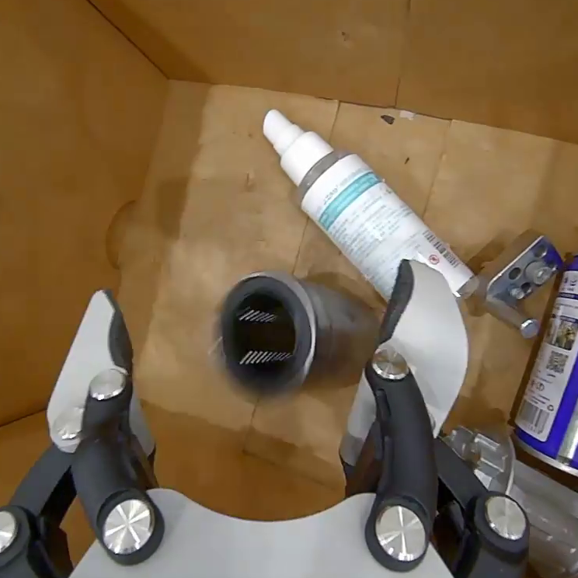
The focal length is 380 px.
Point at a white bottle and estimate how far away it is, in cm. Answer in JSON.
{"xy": [349, 202], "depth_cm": 18.1}
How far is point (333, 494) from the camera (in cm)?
21.6
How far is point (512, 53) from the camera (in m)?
0.133
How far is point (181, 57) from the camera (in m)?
0.203
